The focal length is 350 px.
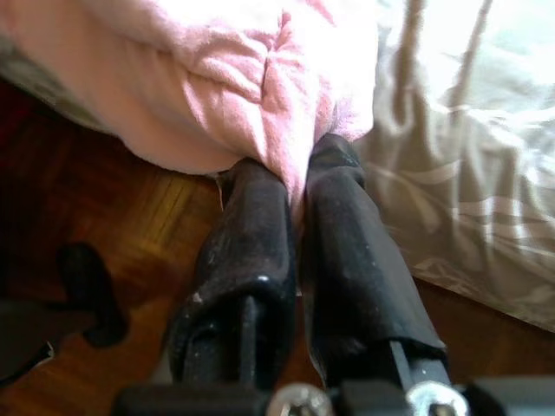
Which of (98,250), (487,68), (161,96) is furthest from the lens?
(98,250)

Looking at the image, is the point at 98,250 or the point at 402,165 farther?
the point at 98,250

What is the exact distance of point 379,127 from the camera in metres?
0.296

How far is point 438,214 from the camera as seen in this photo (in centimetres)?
33.6

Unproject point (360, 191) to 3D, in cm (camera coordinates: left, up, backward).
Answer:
(-1.7, 0.2, -6.9)

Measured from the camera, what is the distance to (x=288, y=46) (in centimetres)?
8.3

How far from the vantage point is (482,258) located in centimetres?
35.1

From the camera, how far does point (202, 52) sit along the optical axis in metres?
0.082

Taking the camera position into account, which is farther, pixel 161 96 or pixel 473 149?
pixel 473 149

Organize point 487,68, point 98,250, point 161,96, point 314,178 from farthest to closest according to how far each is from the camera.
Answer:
point 98,250 → point 487,68 → point 161,96 → point 314,178

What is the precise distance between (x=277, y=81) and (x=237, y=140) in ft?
0.052

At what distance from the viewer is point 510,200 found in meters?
0.313

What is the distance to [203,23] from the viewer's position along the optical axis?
83 millimetres

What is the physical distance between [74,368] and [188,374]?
2.456 feet

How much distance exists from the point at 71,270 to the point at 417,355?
0.734 meters

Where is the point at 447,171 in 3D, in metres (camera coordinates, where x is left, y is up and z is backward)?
(-0.154, 0.029, -0.305)

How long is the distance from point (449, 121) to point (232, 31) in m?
0.265

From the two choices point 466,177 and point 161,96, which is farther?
point 466,177

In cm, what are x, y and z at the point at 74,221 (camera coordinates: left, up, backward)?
(39.1, -3.5, -68.1)

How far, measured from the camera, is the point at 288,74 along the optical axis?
79 millimetres

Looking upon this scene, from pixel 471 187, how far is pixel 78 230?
67.5 centimetres

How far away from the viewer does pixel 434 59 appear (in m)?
0.291

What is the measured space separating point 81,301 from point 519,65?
749 mm
